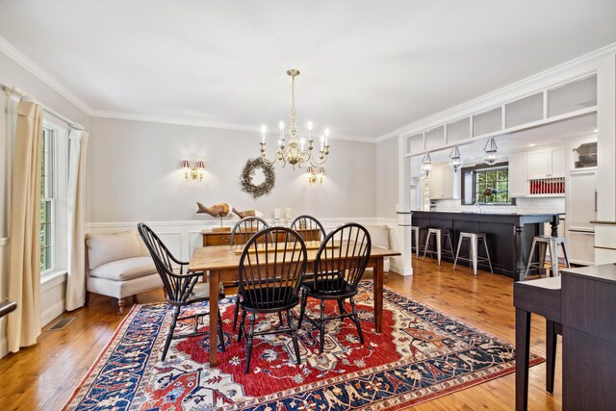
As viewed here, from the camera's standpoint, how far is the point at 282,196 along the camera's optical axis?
5039 millimetres

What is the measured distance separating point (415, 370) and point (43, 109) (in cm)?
400

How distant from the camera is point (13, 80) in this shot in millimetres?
2428

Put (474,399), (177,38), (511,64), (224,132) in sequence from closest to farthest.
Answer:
1. (474,399)
2. (177,38)
3. (511,64)
4. (224,132)

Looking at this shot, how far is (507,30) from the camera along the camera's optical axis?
83.9 inches

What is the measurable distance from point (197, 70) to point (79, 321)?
110 inches

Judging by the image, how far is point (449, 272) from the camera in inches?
195

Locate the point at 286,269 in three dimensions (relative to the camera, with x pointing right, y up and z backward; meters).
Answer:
(-0.19, -0.55, -2.48)

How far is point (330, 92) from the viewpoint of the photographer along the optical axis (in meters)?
3.35

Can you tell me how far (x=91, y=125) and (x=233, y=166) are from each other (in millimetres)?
1981

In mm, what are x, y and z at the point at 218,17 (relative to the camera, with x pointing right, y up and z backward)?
(-623, 1298, -2000)

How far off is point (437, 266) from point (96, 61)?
579 centimetres

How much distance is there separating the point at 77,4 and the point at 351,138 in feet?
14.0

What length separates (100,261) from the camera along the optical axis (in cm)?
344

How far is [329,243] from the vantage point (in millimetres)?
3793

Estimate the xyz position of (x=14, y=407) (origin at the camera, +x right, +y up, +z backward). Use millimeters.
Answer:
(-1718, -1185, -1694)

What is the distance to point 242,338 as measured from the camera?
2568 mm

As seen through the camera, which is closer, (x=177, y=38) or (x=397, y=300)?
(x=177, y=38)

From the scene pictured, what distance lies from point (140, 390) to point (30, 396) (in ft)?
2.14

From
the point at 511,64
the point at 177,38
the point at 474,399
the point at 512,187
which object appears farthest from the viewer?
the point at 512,187

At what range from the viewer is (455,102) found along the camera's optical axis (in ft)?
12.0

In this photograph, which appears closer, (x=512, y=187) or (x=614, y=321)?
(x=614, y=321)
